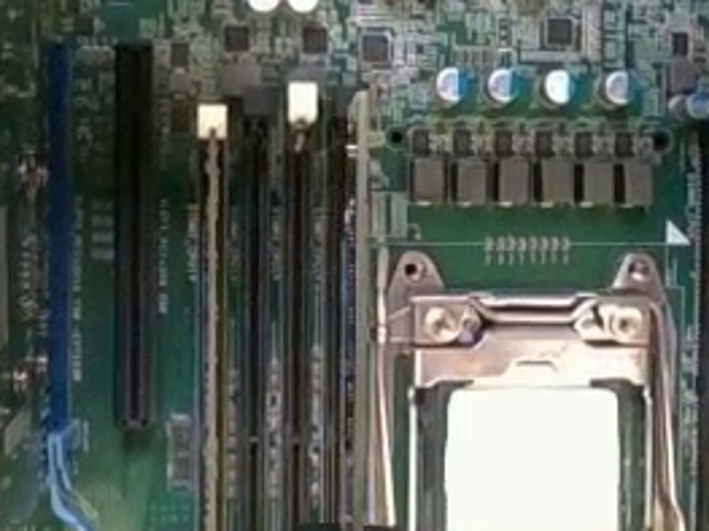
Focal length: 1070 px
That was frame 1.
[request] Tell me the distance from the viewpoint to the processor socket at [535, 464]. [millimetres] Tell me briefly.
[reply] 261 mm.
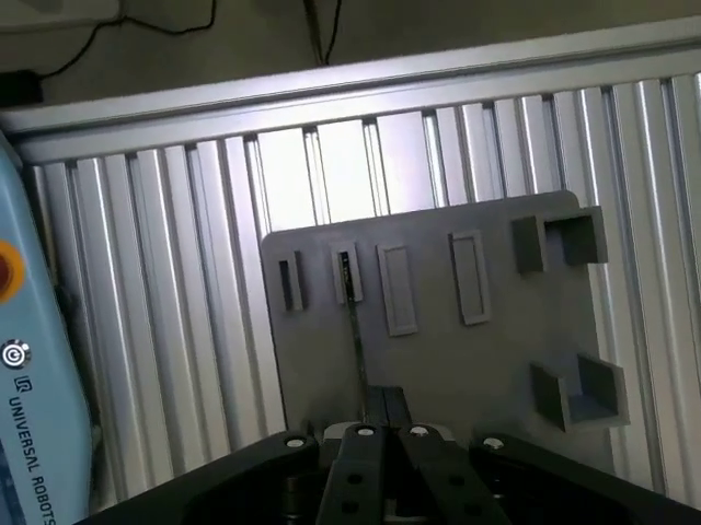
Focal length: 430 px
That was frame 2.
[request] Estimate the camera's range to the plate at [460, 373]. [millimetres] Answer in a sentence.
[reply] The plate at [460, 373] sits about 278 mm away.
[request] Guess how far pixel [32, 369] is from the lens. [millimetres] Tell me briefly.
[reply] Around 245 mm.
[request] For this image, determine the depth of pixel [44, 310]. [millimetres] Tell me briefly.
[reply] Roughly 246 mm from the viewpoint.
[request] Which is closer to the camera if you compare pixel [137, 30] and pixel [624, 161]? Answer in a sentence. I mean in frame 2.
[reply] Pixel [624, 161] is nearer the lens.
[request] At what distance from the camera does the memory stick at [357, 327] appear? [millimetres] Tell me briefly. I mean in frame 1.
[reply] 249 mm, roughly.
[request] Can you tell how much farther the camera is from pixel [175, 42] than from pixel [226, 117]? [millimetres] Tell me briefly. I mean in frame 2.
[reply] 859 mm more distance.
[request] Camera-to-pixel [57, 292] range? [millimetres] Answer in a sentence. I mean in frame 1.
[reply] I'd estimate 248 mm.
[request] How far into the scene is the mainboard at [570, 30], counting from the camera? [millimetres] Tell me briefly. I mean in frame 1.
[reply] Maybe 264 mm.
